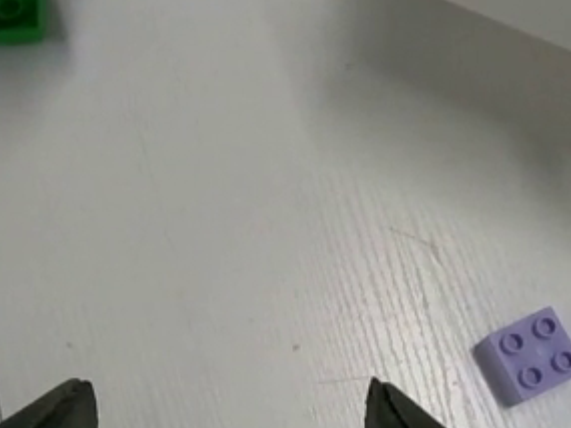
Compare the surface at column 207, row 5 with the surface at column 285, row 331: which one is closer to the camera? Answer in a sentence.
Answer:
Measured from the camera, the closer of the surface at column 207, row 5 and the surface at column 285, row 331 is the surface at column 285, row 331.
Estimate the camera's range to the surface at column 485, row 145. Give it in cm. Round it. Answer in a sentence.
Answer:
Looking through the camera, the surface at column 485, row 145 is about 39 cm away.
What's the depth of the surface at column 157, row 229 in this frame, in cm? Round it. Answer in a sentence.
Answer:
The distance between the lens and the surface at column 157, row 229 is 37 cm.
depth of the surface at column 107, row 283
Give it in cm. Round it. Answer in a sentence.
Answer:
The estimated depth of the surface at column 107, row 283 from the camera is 36 cm.
Please give distance of the surface at column 485, row 145 from the surface at column 157, row 229. Give it in cm. Round it. Answer in a sentence.
Answer:
The surface at column 157, row 229 lies at a distance from the surface at column 485, row 145 of about 16 cm.
What's the z-distance of the surface at column 399, row 73 from the camera, in cm? Round it. Answer in a sentence.
Answer:
The depth of the surface at column 399, row 73 is 40 cm.
how far between the surface at column 285, row 331 and the surface at column 377, row 337
Give it in cm. Round it. Answer in a sentence.
Answer:
In the real scene, the surface at column 285, row 331 and the surface at column 377, row 337 are separated by 4 cm, point to point.
